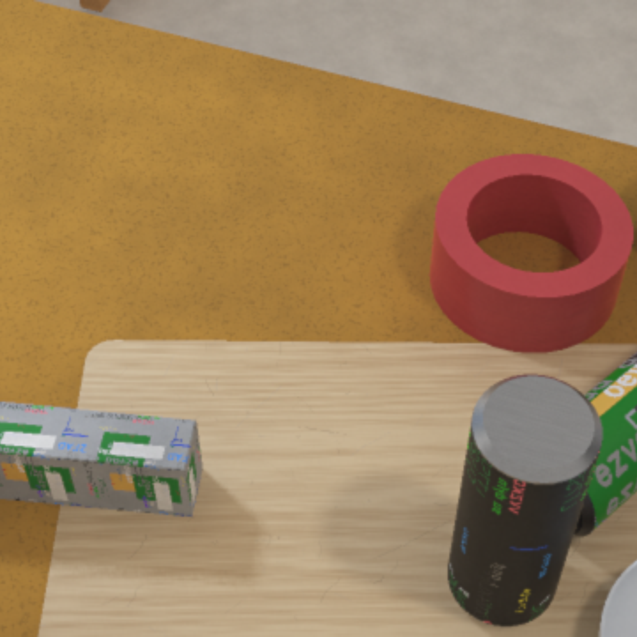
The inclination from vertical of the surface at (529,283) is 90°.
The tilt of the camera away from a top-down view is 40°.
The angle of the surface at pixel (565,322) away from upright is 0°.
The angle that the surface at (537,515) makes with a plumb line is 0°.
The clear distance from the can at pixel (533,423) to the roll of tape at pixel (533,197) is 115 mm.
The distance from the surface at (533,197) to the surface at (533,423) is 258 mm.
